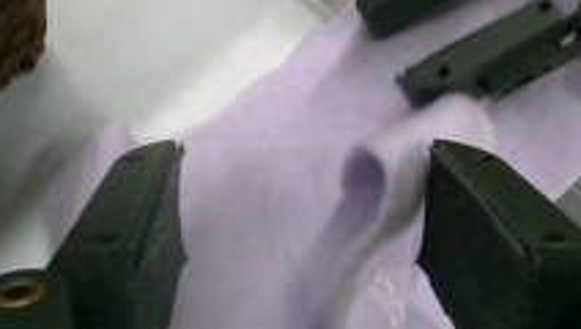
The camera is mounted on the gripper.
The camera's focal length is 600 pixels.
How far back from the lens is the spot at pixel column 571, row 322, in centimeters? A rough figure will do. 6 cm
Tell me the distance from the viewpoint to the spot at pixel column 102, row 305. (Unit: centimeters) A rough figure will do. 6 cm
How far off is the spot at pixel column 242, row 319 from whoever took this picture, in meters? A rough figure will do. 0.12 m
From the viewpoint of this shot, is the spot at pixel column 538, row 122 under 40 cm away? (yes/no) yes
